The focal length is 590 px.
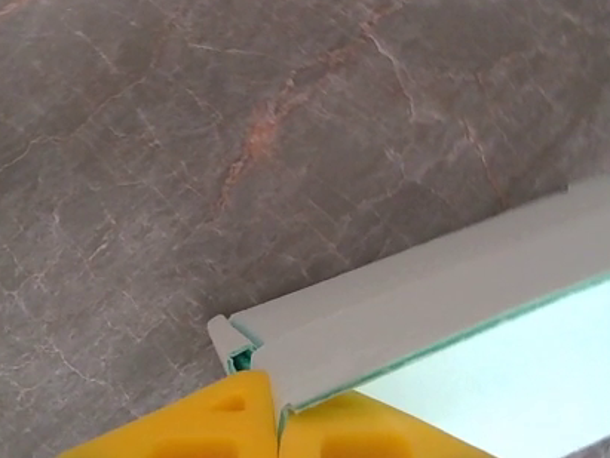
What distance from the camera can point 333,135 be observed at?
22.7 centimetres

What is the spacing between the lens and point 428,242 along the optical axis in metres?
0.228

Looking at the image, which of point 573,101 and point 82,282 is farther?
point 573,101

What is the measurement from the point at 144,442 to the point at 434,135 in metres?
0.190

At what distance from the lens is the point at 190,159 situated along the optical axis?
0.710 ft

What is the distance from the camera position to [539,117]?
0.244 metres

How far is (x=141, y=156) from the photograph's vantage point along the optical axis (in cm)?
21.3

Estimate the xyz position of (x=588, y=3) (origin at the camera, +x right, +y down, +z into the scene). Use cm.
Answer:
(12.2, -9.7, 25.1)

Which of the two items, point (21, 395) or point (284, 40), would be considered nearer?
point (21, 395)

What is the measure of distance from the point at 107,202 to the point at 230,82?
6.5 cm

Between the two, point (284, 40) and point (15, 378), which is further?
point (284, 40)

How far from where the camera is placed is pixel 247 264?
0.218 meters

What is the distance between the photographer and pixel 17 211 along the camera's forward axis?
0.204 metres

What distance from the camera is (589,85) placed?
24.9 centimetres

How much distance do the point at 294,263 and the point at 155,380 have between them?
6.6cm

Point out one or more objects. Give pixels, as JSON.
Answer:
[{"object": "box", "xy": [512, 304]}]

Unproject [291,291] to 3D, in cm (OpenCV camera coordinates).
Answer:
(-0.5, 2.3, 22.1)

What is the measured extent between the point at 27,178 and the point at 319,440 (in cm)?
17.4
